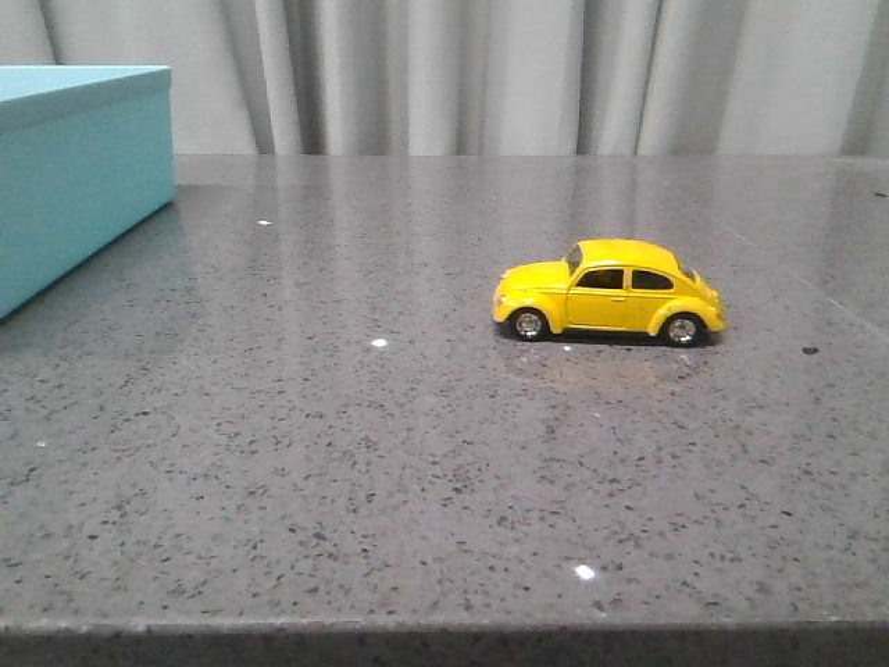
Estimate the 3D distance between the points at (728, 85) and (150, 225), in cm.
64.6
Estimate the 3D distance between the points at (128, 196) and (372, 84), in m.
0.394
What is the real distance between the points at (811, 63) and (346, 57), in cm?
50.5
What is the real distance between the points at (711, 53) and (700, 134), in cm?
8.6
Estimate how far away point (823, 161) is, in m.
0.758
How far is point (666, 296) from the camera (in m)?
0.305
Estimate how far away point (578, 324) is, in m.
0.310
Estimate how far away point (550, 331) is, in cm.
31.0
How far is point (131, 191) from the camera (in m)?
0.472
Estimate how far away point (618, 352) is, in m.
0.311
